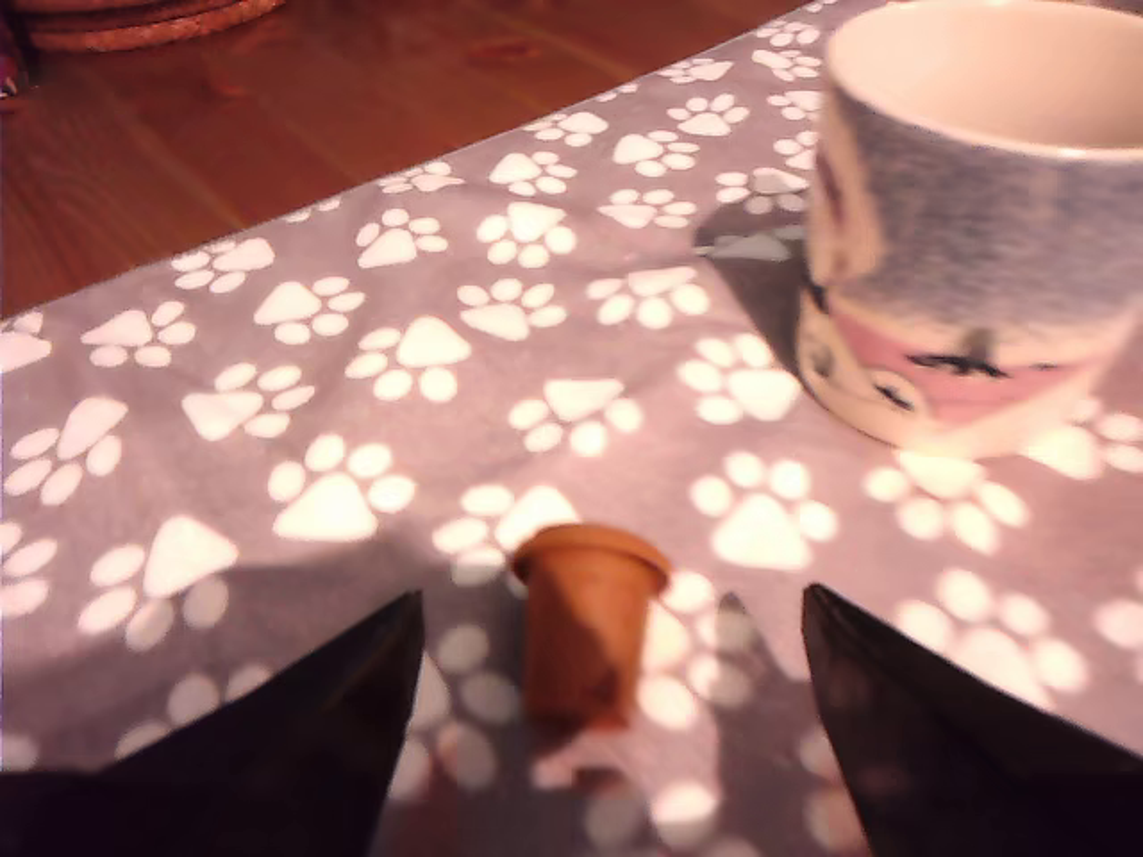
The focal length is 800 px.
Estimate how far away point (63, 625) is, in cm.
16.6
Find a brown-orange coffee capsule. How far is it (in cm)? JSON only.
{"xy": [588, 616], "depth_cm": 14.0}
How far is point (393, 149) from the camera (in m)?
0.321
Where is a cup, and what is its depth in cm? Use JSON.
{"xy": [992, 215], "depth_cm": 14.7}
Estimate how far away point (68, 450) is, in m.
0.201
